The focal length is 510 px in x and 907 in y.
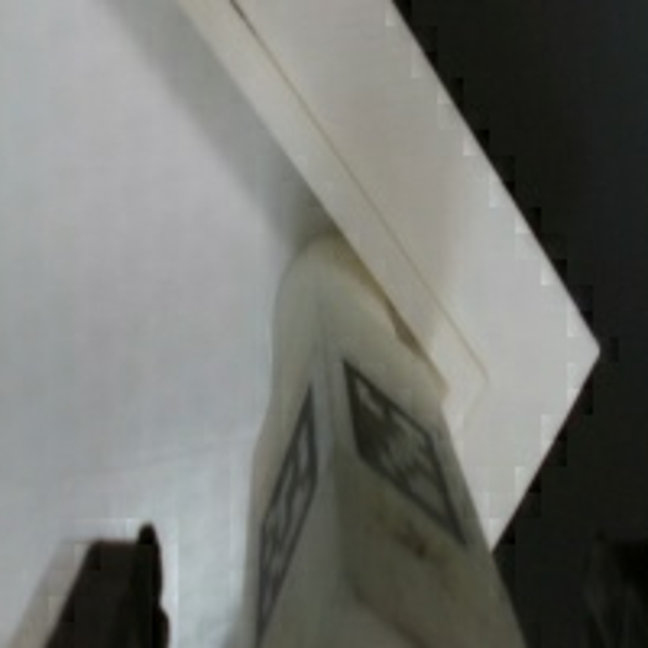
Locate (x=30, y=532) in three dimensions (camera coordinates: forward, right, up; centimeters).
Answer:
(15.0, -8.4, -3.4)

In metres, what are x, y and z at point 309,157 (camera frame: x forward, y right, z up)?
(0.108, -0.003, 0.020)

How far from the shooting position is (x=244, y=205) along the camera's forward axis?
5.32 inches

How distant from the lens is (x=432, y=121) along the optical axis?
10.8cm

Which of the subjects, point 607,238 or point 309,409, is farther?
point 607,238

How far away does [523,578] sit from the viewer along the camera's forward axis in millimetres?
169

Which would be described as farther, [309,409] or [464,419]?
[464,419]

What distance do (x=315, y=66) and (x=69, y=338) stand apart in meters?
0.08

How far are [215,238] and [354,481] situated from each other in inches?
3.09

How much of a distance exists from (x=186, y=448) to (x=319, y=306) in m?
0.06

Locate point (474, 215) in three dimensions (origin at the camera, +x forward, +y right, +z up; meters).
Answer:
(0.113, 0.034, 0.014)

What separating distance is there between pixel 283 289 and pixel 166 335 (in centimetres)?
3.3

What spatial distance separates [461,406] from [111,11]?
0.10m

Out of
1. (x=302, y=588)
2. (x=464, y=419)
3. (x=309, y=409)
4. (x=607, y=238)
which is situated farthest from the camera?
(x=607, y=238)

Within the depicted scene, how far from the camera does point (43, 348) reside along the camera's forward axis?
0.14 metres

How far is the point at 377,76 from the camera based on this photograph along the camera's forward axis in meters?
0.10

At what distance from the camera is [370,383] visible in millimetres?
94

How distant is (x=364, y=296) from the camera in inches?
4.73

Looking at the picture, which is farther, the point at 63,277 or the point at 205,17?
the point at 63,277

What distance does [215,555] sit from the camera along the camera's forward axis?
0.511ft

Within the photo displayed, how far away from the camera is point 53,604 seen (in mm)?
71

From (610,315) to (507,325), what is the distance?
0.178 ft

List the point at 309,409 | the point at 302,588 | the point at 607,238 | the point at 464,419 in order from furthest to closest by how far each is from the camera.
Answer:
the point at 607,238
the point at 464,419
the point at 309,409
the point at 302,588
